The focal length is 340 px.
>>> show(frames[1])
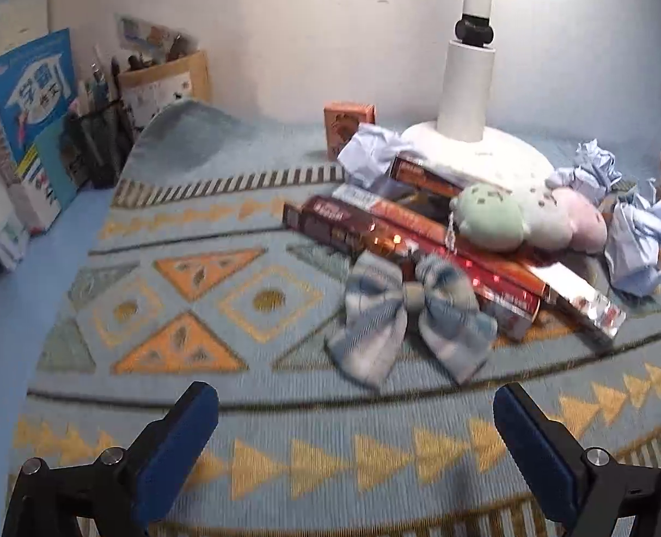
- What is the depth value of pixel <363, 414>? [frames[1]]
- 14.0 centimetres
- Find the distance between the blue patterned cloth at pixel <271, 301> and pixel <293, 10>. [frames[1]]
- 30.8 centimetres
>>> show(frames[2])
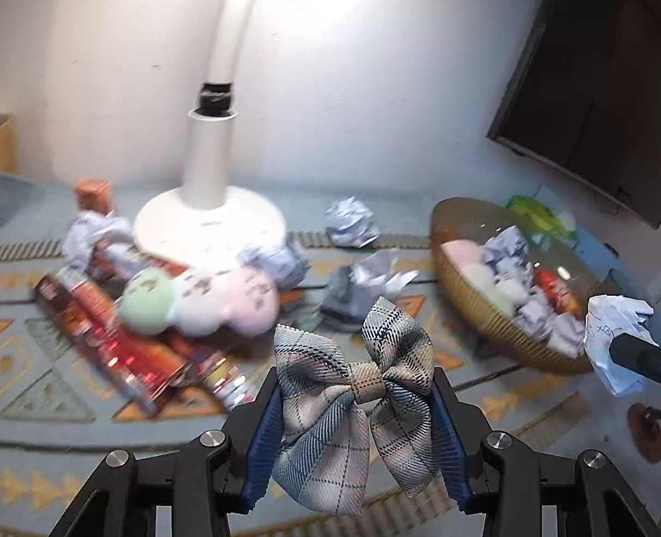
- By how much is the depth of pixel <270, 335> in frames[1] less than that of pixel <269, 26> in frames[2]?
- 12.5 centimetres
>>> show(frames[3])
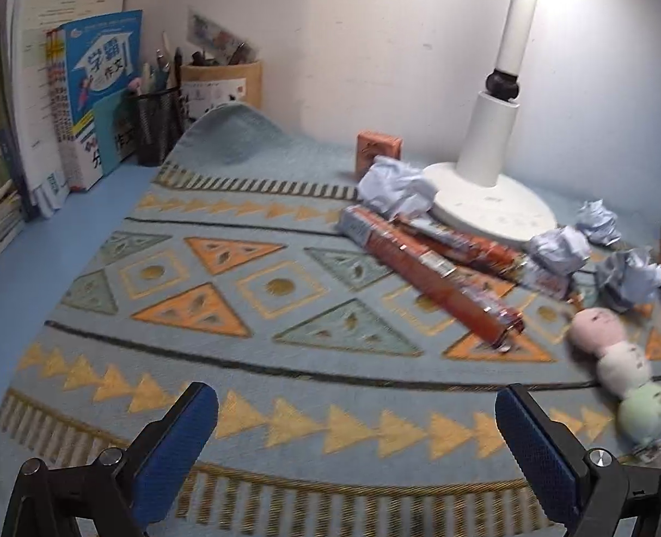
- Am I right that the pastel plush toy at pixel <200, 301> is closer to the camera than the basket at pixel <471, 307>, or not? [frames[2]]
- yep
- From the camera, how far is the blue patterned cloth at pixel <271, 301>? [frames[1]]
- 19.0 centimetres
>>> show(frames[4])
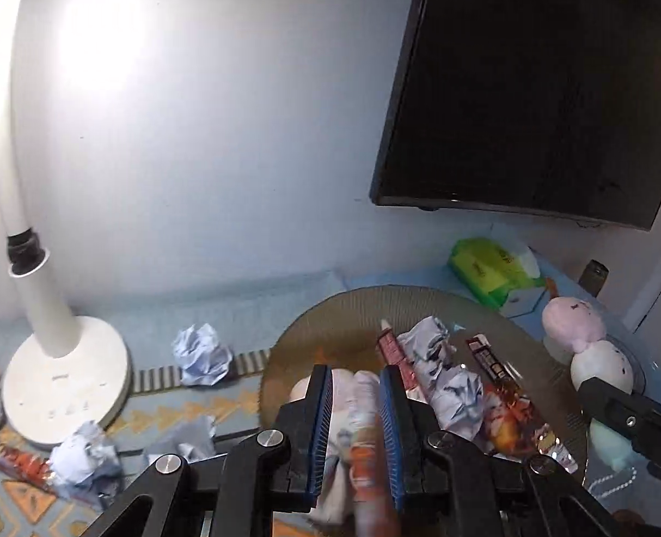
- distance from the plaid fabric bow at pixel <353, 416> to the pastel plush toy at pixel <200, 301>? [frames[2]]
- 14.1 centimetres
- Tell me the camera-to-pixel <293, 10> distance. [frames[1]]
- 27.7 centimetres
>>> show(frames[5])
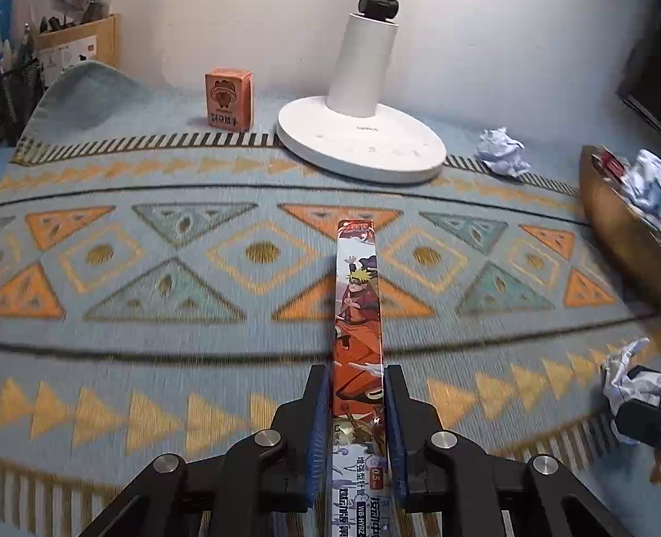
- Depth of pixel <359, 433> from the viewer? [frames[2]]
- 10.2 centimetres
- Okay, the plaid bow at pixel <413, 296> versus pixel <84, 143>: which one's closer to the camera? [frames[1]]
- the plaid bow at pixel <413, 296>
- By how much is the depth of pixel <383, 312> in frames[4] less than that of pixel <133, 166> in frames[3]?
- 5.6 centimetres
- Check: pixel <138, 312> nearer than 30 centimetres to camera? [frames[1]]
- yep
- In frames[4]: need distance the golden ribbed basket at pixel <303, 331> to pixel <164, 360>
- 15.3 centimetres
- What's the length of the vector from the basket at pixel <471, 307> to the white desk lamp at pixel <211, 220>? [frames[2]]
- 26.0 centimetres
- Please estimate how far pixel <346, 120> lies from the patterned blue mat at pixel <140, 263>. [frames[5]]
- 22.0 centimetres
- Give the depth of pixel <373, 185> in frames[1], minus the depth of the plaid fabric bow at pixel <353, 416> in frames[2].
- 13.4 centimetres
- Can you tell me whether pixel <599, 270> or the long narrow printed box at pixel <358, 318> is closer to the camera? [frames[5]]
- the long narrow printed box at pixel <358, 318>
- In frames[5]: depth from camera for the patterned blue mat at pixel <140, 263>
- 16.4 centimetres
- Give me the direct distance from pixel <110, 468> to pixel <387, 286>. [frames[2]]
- 21.9 centimetres
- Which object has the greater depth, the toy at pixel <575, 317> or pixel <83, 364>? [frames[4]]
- pixel <83, 364>
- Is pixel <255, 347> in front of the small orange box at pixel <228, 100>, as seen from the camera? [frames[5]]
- yep
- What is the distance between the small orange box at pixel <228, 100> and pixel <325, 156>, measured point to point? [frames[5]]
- 10.6 centimetres
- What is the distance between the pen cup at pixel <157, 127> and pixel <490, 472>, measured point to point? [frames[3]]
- 46.5 centimetres
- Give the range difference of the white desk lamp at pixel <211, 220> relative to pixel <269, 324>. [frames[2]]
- 10.2 centimetres
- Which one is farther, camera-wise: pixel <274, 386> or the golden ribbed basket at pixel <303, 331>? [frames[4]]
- the golden ribbed basket at pixel <303, 331>
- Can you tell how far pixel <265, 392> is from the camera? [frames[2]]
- 10.2 centimetres
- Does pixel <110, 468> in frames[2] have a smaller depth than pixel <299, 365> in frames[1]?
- yep
